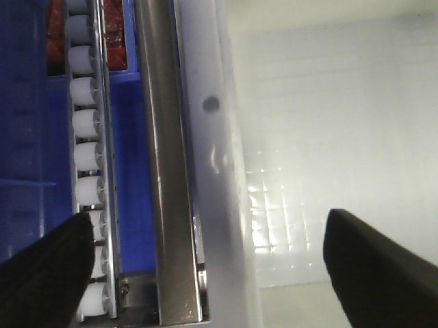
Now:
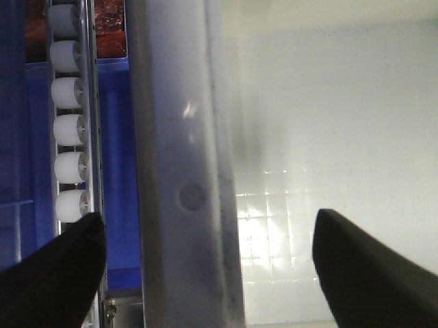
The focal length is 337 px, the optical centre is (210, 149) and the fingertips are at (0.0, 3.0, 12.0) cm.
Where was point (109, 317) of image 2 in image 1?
[123, 293]
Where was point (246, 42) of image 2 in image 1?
[239, 42]
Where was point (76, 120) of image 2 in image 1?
[91, 114]
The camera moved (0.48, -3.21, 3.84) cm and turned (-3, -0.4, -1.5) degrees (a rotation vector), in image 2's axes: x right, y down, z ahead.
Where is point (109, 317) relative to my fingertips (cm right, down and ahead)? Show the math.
In image 1: (123, 293)
Lens distortion: small
Without the rotation = (123, 293) rotated by (3, 0.4, 1.5) degrees = (124, 270)
Disparity in y = 270 - 317 = -47 px
Pixels from centre = 270 - 149 = 121 px
Depth = (focal length · move down - pixels from centre · move ahead) / disparity = (337 · (-3.21) - 121 · 3.84) / (-47) = (-1081.77 - 464.64) / (-47) = -1546.41 / (-47) = 32.9 cm
Right of the camera = (x - centre x) · depth / focal length = (109 - 210) · 32.9 / 337 = -9.9 cm
Down from the camera = (y - centre y) · depth / focal length = (317 - 149) · 32.9 / 337 = 16.4 cm
From the fingertips = (right, down, depth) - fingertips = (-9.9, 16.4, 32.9) - (0.0, 3.0, 12.0) = (-9.9, 13.4, 20.9) cm
If I closed now, would that point be between the fingertips? no
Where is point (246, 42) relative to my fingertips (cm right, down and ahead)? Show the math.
In image 1: (239, 42)
Lens distortion: small
Without the rotation = (239, 42) rotated by (3, 0.4, 1.5) degrees = (245, 23)
Disparity in y = 23 - 42 = -19 px
Pixels from centre = 23 - 149 = -126 px
Depth = (focal length · move down - pixels from centre · move ahead) / disparity = (337 · (-3.21) - (-126) · 3.84) / (-19) = (-1081.77 - (-483.84)) / (-19) = -597.93 / (-19) = 31.5 cm
Right of the camera = (x - centre x) · depth / focal length = (246 - 210) · 31.5 / 337 = 3.4 cm
Down from the camera = (y - centre y) · depth / focal length = (42 - 149) · 31.5 / 337 = -10.0 cm
From the fingertips = (right, down, depth) - fingertips = (3.4, -10.0, 31.5) - (0.0, 3.0, 12.0) = (3.4, -13.0, 19.5) cm
If I closed now, would that point be between the fingertips? no
